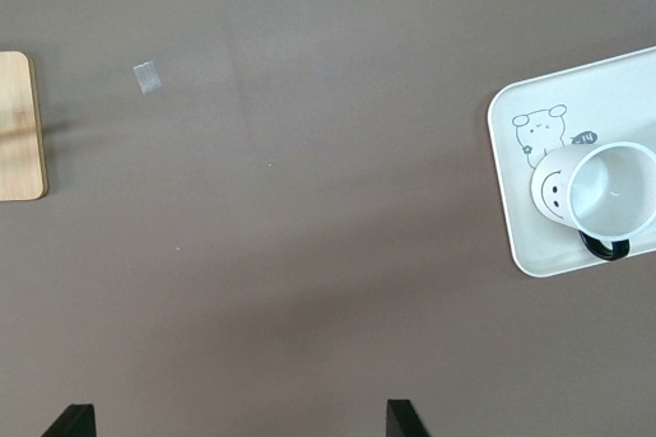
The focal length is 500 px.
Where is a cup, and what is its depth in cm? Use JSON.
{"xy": [604, 190], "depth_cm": 53.8}
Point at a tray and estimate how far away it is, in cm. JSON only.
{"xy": [623, 97], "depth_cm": 52.8}
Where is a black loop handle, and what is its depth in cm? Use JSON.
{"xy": [609, 254], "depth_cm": 50.7}
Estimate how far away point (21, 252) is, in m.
0.571
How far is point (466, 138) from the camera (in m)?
0.540
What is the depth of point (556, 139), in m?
0.537
